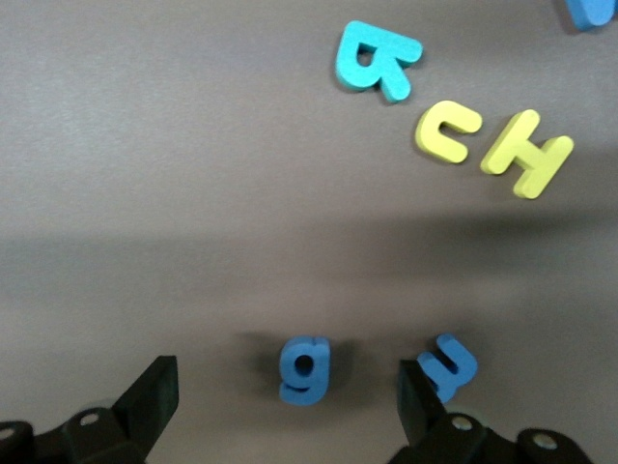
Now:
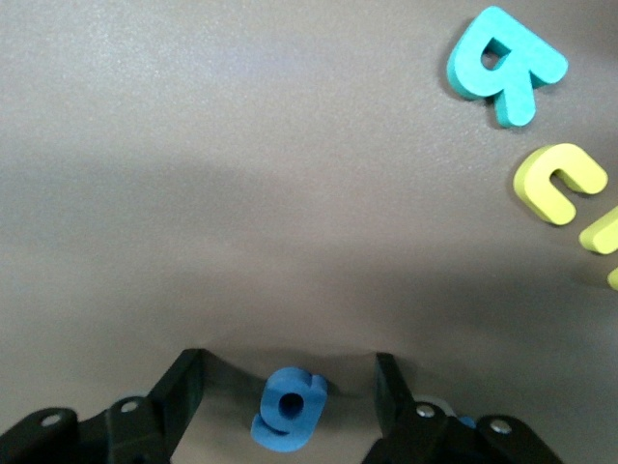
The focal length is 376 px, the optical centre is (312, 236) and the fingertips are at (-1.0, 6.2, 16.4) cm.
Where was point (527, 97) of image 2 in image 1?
[400, 77]
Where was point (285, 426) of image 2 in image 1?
[304, 383]
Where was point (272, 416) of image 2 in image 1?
[292, 378]
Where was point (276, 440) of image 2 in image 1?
[301, 397]
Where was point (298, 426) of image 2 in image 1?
[315, 382]
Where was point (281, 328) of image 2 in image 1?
[280, 308]
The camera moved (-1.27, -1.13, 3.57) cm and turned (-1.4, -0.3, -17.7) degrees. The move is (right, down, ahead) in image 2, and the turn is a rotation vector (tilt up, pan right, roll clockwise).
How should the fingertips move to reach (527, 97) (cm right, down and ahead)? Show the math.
Same point in image 1: (400, 77)
Lens distortion: small
Corrected for the turn = (400, 77) rotated by (1.4, 0.3, 17.7) degrees = (449, 101)
Parallax in x = 449 - 527 = -78 px
Pixels from centre = 449 - 312 = 137 px
Depth = (focal length · move right - pixels from centre · move ahead) / parallax = (376 · (-1.27) - 137 · 3.57) / (-78) = (-477.52 - 489.09) / (-78) = -966.61 / (-78) = 12.4 cm
Right of the camera = (x - centre x) · depth / focal length = (527 - 312) · 12.4 / 376 = 7.1 cm
Down from the camera = (y - centre y) · depth / focal length = (97 - 236) · 12.4 / 376 = -4.6 cm
Offset = (right, down, depth) - fingertips = (7.1, -4.6, 12.4) - (-1.0, 6.2, 16.4) = (8.1, -10.8, -4.0) cm
Would the fingertips close on that exact spot? no
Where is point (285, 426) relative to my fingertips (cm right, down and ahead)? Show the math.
Same point in image 1: (304, 383)
Lens distortion: small
Corrected for the turn = (304, 383) rotated by (1.4, 0.3, 17.7) degrees = (264, 364)
Parallax in y = 364 - 426 = -62 px
Pixels from centre = 364 - 236 = 128 px
Depth = (focal length · move down - pixels from centre · move ahead) / parallax = (376 · (-1.13) - 128 · 3.57) / (-62) = (-424.88 - 456.96) / (-62) = -881.84 / (-62) = 14.2 cm
Right of the camera = (x - centre x) · depth / focal length = (285 - 312) · 14.2 / 376 = -1.0 cm
Down from the camera = (y - centre y) · depth / focal length = (426 - 236) · 14.2 / 376 = 7.2 cm
Offset = (right, down, depth) - fingertips = (-1.0, 7.2, 14.2) - (-1.0, 6.2, 16.4) = (0.0, 1.0, -2.2) cm
Would the fingertips close on that exact spot? yes
